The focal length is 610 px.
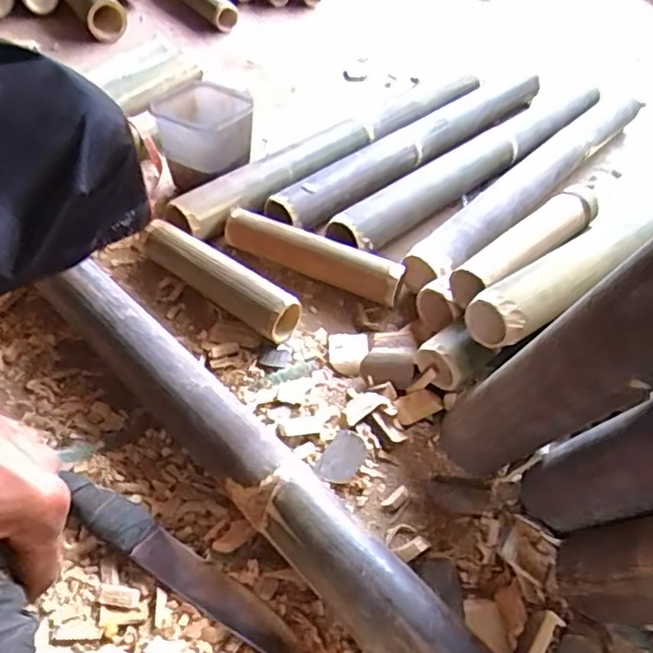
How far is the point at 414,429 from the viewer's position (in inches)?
23.37

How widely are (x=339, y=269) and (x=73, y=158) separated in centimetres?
35.6

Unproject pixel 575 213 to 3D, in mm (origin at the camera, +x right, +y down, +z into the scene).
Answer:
(283, -128, 690)

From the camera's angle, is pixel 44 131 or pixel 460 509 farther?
pixel 460 509

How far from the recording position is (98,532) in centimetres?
49.8

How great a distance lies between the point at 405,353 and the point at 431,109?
1.676 feet

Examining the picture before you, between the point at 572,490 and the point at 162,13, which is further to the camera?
the point at 162,13

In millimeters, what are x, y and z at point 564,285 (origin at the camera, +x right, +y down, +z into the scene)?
(229, -39, 584)

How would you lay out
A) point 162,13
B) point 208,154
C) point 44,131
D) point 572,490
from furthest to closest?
point 162,13, point 208,154, point 572,490, point 44,131

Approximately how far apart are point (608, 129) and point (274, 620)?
89.8cm

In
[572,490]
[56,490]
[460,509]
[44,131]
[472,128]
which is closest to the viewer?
[56,490]

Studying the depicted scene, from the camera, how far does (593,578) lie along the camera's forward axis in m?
0.45

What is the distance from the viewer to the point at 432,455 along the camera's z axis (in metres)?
0.58

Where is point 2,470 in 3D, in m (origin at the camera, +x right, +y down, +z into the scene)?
(-0.149, 0.066, 0.279)

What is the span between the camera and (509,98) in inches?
41.17

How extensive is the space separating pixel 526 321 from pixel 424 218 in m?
0.31

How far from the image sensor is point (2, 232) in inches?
16.16

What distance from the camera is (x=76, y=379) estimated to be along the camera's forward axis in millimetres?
634

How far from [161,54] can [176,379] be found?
2.586 ft

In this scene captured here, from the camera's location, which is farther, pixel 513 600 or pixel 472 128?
pixel 472 128

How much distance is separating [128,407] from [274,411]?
0.15 metres

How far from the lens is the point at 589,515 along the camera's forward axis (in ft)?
1.54

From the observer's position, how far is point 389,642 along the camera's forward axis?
41.1cm
